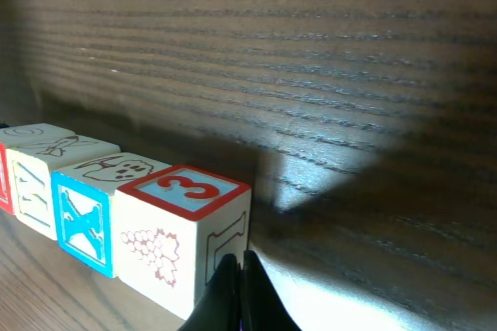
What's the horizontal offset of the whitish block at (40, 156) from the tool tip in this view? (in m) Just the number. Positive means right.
-0.067

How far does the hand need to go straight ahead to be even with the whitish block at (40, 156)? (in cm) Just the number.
3.0

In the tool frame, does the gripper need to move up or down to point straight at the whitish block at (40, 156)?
up

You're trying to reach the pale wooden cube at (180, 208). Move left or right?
left

